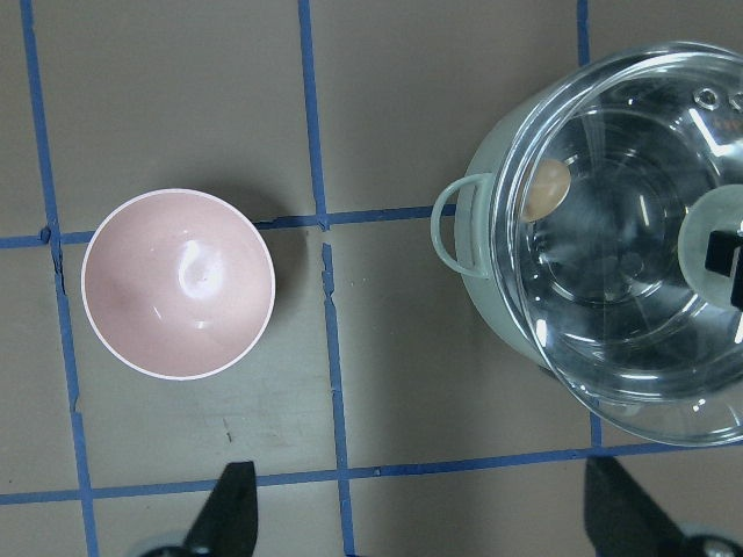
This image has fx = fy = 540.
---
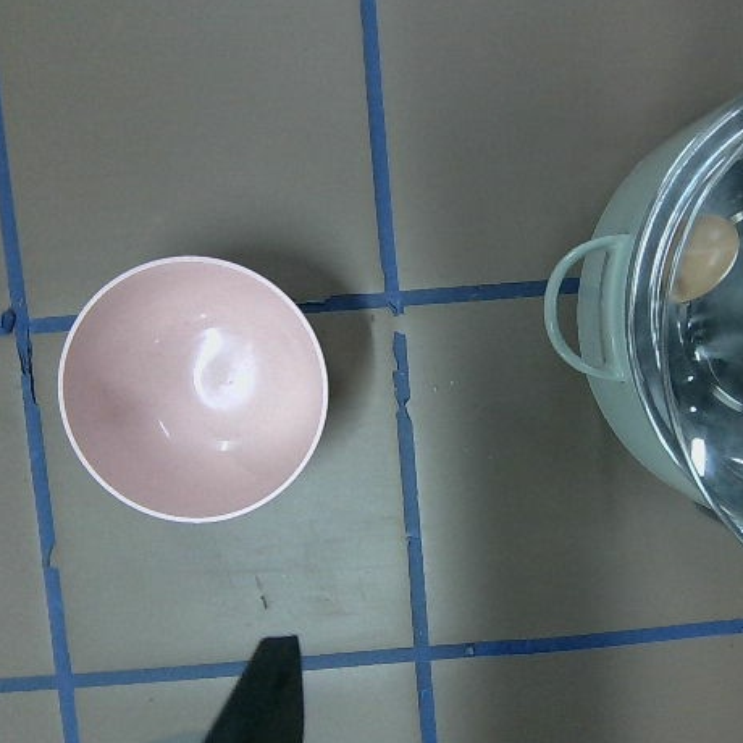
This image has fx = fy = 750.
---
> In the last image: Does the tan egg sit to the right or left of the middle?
right
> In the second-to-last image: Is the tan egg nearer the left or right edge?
right
